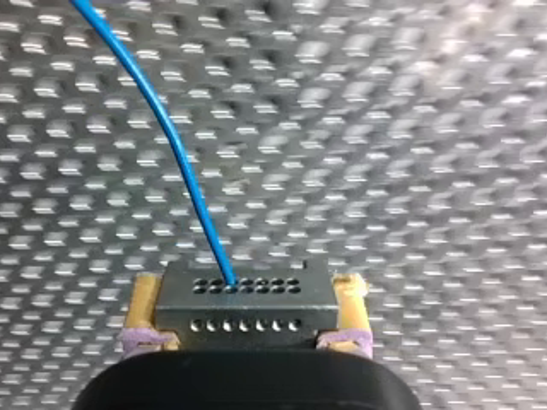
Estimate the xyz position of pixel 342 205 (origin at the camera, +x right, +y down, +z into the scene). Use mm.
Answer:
(33, 0, 252)

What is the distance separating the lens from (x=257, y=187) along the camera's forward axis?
0.248 metres

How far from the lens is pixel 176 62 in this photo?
0.728 ft

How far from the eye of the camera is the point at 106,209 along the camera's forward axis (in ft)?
0.837

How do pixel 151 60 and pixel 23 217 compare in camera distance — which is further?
pixel 23 217

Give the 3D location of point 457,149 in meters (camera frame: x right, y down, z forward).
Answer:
(0.082, -0.025, 0.238)

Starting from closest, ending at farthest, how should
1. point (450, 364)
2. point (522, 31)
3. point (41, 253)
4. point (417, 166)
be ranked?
point (522, 31) → point (417, 166) → point (41, 253) → point (450, 364)

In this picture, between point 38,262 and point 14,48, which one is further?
point 38,262

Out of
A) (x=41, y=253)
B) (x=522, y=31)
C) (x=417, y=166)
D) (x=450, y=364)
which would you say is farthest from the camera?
(x=450, y=364)

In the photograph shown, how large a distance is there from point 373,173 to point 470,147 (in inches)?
1.70

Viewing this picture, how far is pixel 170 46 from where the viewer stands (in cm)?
21.9

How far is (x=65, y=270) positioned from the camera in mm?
273

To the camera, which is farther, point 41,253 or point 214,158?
point 41,253

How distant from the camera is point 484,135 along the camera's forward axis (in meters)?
0.235

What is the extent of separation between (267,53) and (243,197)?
2.69 inches

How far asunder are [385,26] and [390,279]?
12.5cm

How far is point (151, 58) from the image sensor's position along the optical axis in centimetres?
22.1

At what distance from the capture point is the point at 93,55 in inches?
8.69

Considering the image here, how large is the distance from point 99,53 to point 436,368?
24.3 cm

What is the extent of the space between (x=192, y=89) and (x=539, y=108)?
0.149 metres

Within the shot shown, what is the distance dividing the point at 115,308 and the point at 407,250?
0.162m

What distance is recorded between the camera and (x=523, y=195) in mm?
248

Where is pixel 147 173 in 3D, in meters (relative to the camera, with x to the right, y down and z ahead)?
(-0.061, -0.015, 0.246)
